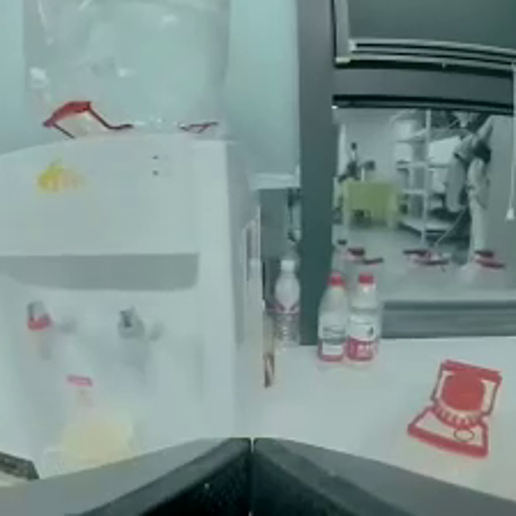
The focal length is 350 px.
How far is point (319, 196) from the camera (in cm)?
81.6
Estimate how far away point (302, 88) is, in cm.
76.3
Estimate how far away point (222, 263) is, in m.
0.302
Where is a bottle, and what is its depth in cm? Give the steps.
Location: (365, 316)
Edges: (362, 272), (362, 362)
Apparent span = 362 - 272 = 90 px
Physical span ≈ 19.7 cm
Distance from the camera = focal length · physical span / apparent span = 350 · 19.7 / 90 = 76.6 cm
